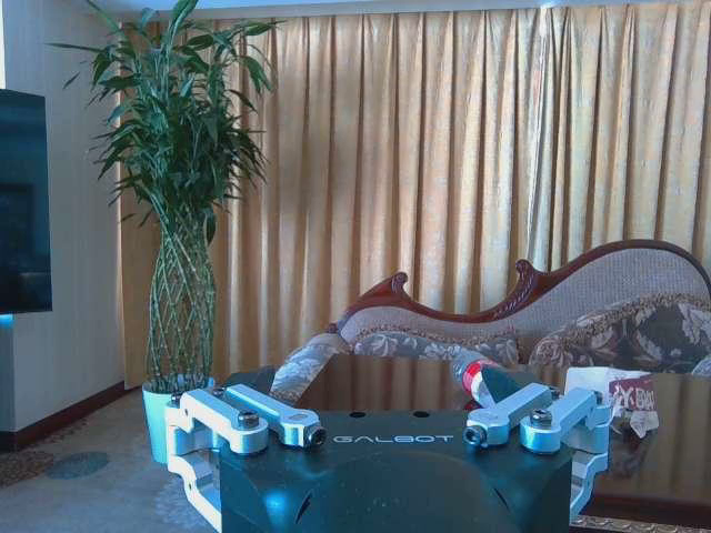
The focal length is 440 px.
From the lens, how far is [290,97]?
259.6 centimetres

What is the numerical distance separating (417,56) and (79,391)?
2.719 metres

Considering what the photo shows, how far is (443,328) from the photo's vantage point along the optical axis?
1957 millimetres

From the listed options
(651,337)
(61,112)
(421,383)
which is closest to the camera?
(421,383)

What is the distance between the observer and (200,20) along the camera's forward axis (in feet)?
8.318

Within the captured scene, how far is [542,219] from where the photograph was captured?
8.055ft

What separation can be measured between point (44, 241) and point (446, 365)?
190.9cm

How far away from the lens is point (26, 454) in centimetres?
205.7

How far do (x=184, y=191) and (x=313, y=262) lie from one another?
92.6cm

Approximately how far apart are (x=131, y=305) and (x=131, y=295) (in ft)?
0.212

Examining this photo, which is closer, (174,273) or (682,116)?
(174,273)

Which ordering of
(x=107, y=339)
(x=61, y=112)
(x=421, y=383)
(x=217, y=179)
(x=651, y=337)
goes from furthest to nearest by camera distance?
(x=107, y=339)
(x=61, y=112)
(x=217, y=179)
(x=651, y=337)
(x=421, y=383)

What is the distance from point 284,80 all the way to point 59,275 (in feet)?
5.458

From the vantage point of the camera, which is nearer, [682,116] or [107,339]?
[682,116]

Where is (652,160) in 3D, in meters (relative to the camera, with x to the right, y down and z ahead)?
(1.633, -0.620, 2.398)

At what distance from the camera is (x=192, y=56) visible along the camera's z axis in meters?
2.014

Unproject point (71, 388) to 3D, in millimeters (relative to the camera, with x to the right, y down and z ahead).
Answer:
(-1594, 646, 2423)

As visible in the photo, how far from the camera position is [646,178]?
240.9 cm

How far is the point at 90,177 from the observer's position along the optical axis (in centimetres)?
249.7

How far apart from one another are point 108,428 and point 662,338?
2661mm

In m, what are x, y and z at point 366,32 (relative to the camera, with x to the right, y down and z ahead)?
(0.051, -1.389, 2.518)

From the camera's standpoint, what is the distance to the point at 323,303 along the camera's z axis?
8.804 ft

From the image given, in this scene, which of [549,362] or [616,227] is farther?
[616,227]
